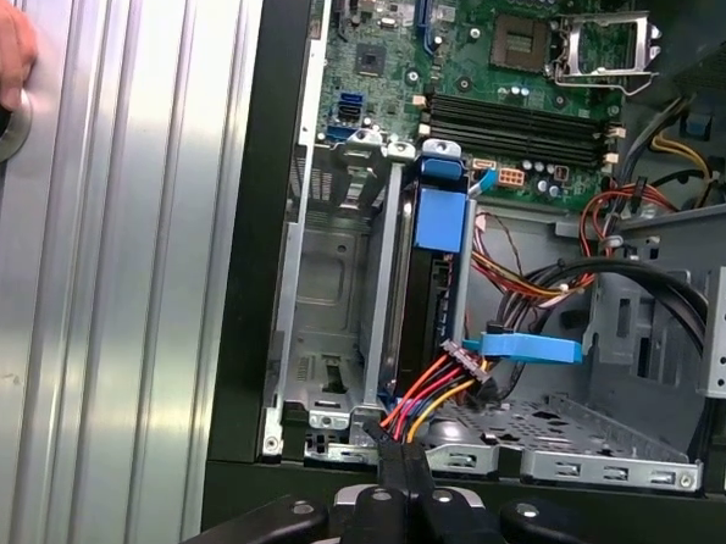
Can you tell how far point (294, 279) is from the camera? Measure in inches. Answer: Somewhere near 7.8in.
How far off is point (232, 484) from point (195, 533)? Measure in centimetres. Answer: The distance is about 21.5cm.
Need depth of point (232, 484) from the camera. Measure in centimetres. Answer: Maybe 18.7cm.
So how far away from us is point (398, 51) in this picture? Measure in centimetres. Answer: I'd say 35.6cm.
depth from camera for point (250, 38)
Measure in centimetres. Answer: I'd say 36.6cm.
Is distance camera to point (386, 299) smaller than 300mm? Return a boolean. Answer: True
